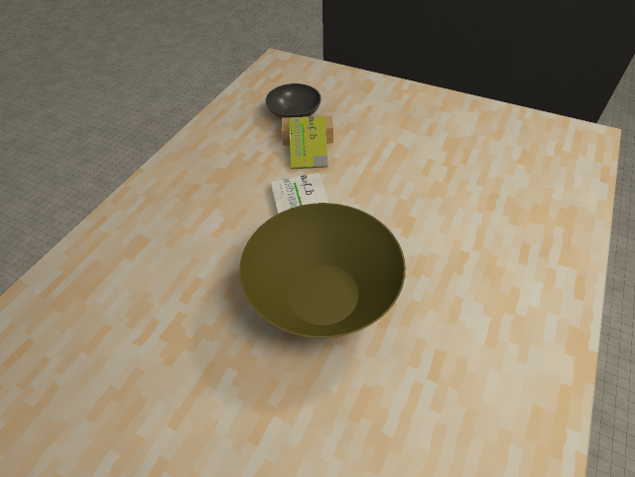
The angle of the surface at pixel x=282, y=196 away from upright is 90 deg.
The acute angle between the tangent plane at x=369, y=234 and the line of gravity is 33 deg.
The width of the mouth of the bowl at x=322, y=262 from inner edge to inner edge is 0.17 m.
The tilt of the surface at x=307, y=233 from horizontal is 53 deg.
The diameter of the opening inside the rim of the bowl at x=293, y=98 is 0.09 m.
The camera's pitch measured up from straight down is 39 deg.
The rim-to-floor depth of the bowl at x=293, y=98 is 0.03 m.
